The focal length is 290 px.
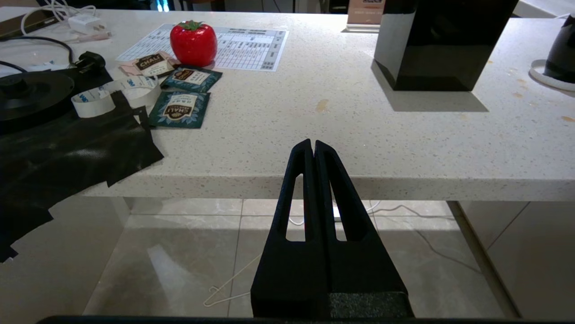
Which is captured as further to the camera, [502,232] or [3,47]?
[502,232]

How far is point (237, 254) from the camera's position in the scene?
1296 millimetres

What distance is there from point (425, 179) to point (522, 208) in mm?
960

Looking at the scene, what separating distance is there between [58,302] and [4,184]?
39.82 inches

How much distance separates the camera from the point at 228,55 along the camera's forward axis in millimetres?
557

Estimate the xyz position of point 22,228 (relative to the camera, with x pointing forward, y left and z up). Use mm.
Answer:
(292, 269, -62)

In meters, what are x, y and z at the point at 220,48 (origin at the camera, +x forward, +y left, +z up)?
(0.582, 0.137, 0.236)

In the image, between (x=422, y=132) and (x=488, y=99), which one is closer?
(x=422, y=132)

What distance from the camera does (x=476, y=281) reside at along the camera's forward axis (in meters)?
1.20

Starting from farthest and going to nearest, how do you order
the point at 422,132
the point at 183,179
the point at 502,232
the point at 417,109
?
the point at 502,232, the point at 417,109, the point at 422,132, the point at 183,179

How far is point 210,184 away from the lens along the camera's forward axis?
1.055ft

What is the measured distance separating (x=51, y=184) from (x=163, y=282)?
3.471 ft

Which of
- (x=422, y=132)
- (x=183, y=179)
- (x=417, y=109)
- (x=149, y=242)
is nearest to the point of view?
(x=183, y=179)

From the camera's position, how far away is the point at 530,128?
15.86 inches

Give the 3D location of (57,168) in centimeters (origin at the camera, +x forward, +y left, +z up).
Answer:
(31.1, 25.0, -0.1)

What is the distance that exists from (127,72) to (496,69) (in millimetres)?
652

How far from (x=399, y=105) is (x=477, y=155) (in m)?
0.13

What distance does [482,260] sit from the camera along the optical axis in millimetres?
1248

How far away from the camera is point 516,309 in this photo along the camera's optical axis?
1067 millimetres

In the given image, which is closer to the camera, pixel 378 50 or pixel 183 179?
pixel 183 179

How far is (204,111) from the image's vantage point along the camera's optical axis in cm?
40.1

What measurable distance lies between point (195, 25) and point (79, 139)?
25.7cm

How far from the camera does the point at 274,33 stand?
65.7 cm
